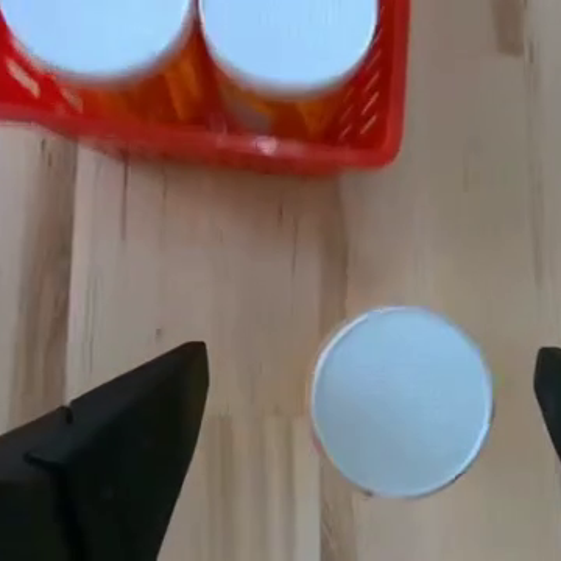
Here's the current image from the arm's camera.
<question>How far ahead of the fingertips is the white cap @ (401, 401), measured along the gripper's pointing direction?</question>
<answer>about 0.008 m</answer>
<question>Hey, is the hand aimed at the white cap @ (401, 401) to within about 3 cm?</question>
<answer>yep</answer>
